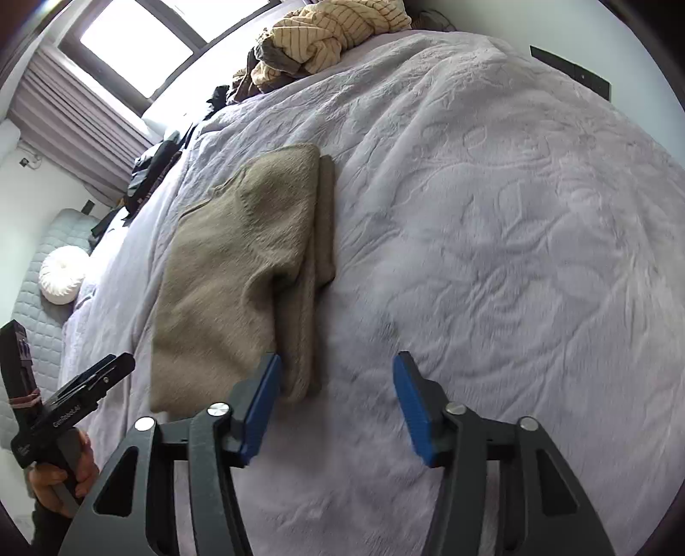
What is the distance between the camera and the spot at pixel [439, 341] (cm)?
Approximately 12.2 centimeters
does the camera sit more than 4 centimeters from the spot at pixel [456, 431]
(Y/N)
Y
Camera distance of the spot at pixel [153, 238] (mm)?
Approximately 471 millimeters
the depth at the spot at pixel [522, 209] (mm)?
Approximately 119 millimeters
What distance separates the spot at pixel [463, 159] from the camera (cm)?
Approximately 15.5 centimeters
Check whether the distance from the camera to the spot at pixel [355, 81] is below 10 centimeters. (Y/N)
N
